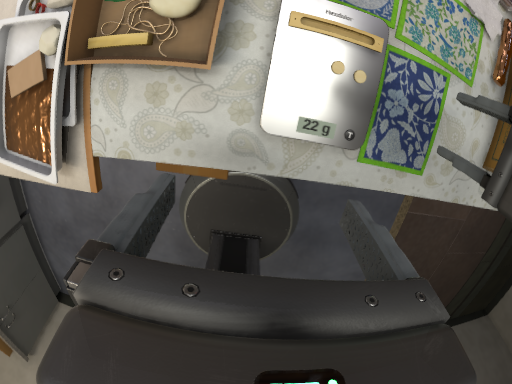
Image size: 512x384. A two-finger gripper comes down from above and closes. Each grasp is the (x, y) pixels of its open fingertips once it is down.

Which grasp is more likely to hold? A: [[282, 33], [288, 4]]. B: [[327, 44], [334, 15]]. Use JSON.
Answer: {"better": "B", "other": "slips"}

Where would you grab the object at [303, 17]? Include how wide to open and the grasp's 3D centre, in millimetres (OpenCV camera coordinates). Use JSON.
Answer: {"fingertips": [[334, 46], [339, 17]], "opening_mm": 46, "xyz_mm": [114, -225, 277]}

